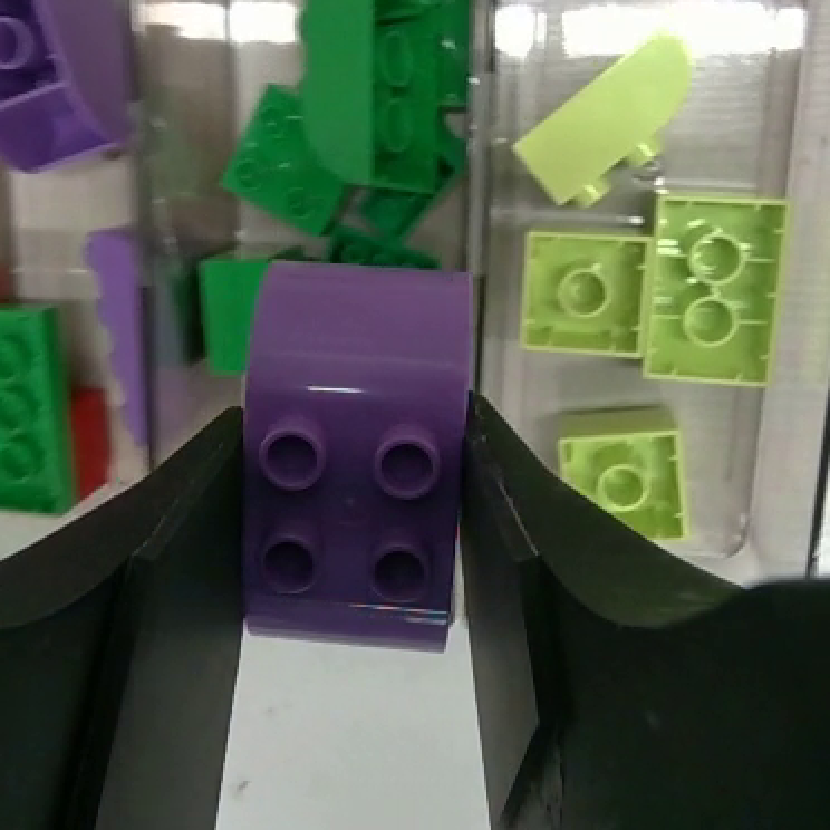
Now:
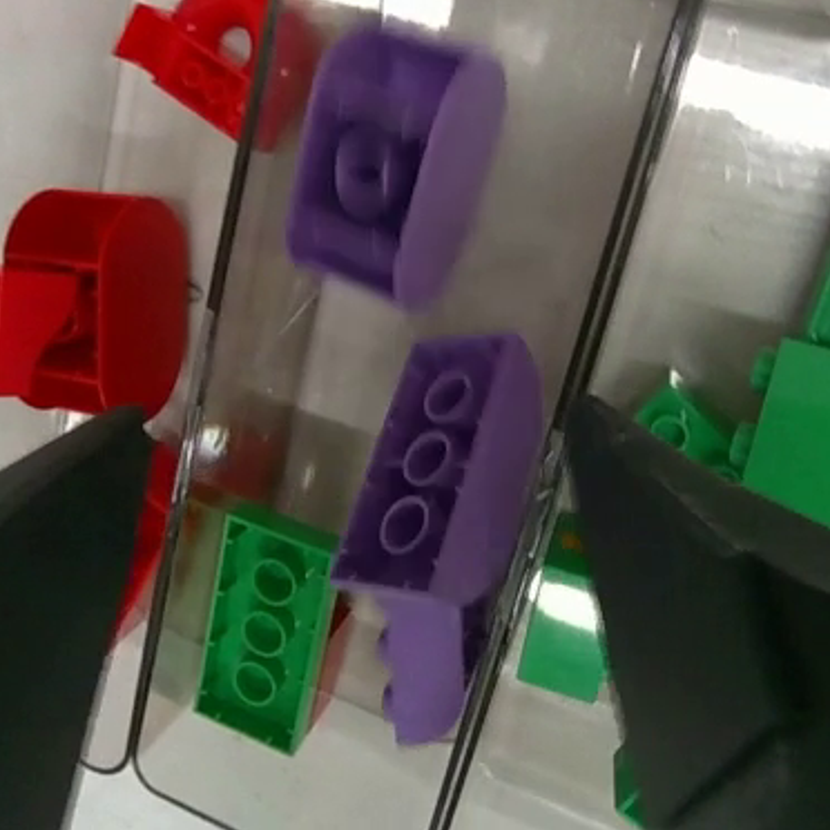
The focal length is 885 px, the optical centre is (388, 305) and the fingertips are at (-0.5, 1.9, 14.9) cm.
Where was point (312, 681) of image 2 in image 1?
[66, 451]
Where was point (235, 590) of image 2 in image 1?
out of view
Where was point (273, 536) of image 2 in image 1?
out of view
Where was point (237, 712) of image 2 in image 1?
[6, 495]
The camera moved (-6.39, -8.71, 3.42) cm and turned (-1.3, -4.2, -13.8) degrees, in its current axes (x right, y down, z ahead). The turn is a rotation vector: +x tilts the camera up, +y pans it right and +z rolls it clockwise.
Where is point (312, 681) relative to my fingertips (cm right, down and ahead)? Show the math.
In image 1: (66, 451)
Lens distortion: small
Corrected for the turn = (66, 451) rotated by (1.3, 4.2, 13.8) degrees = (116, 356)
Shift in y = 356 - 681 = -325 px
Pixels from centre = 356 - 305 = 51 px
Depth = (focal length * move down - pixels from centre * move ahead) / shift = (885 * (-8.71) - 51 * 3.42) / (-325) = (-7708.35 - 174.42) / (-325) = -7882.77 / (-325) = 24.3 cm
Right of the camera = (x - centre x) * depth / focal length = (312 - 388) * 24.3 / 885 = -2.1 cm
Down from the camera = (y - centre y) * depth / focal length = (681 - 305) * 24.3 / 885 = 10.3 cm
Offset = (right, down, depth) - fingertips = (-2.1, 10.3, 24.3) - (-0.5, 1.9, 14.9) = (-1.6, 8.4, 9.4) cm
Between the fingers? no
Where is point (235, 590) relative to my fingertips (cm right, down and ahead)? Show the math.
In image 1: out of view, so can't triangulate
Estimated depth ≈ 23.9 cm
Right of the camera = (x - centre x) * depth / focal length = (235 - 388) * 23.9 / 885 = -4.1 cm
Down from the camera = (y - centre y) * depth / focal length = (590 - 305) * 23.9 / 885 = 7.7 cm
Offset = (right, down, depth) - fingertips = (-4.1, 7.7, 23.9) - (-0.5, 1.9, 14.9) = (-3.6, 5.8, 9.0) cm
Between the fingers? no
